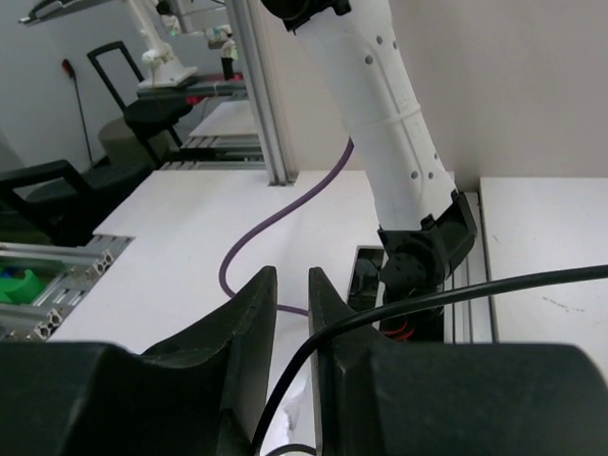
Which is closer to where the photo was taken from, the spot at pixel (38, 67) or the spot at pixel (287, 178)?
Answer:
The spot at pixel (287, 178).
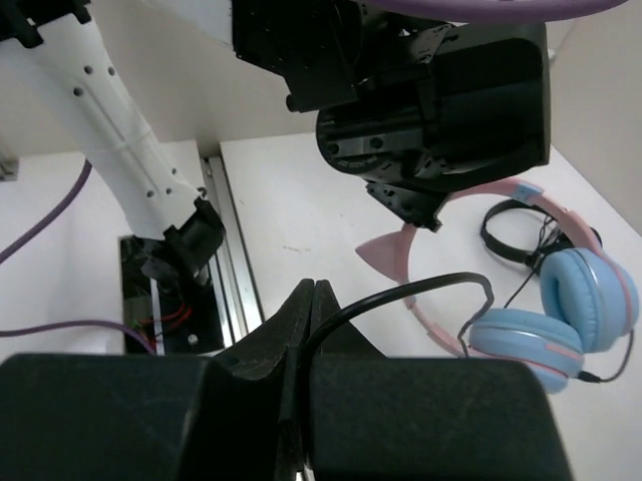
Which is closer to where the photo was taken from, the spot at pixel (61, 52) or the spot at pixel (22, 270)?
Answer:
The spot at pixel (61, 52).
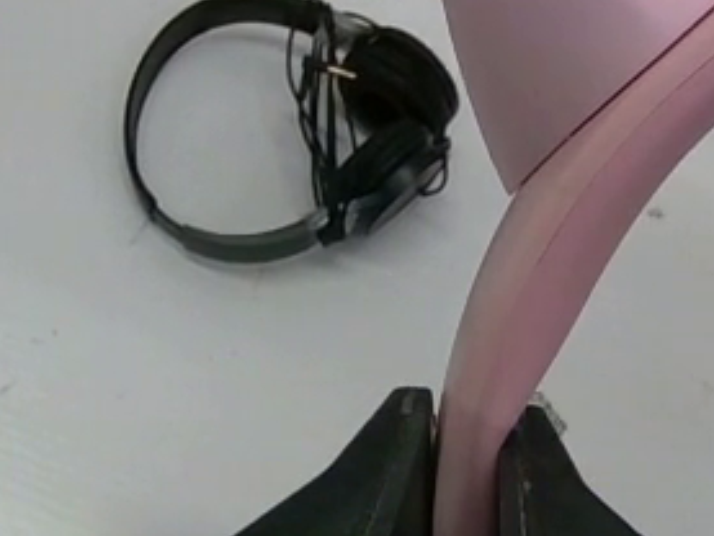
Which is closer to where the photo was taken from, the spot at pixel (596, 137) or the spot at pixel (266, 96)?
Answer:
The spot at pixel (596, 137).
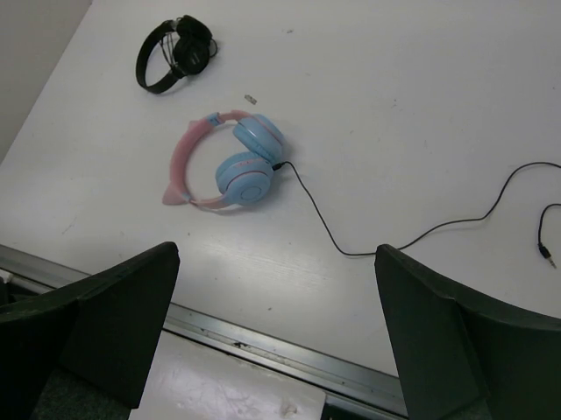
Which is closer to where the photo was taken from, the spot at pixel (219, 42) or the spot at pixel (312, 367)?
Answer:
The spot at pixel (312, 367).
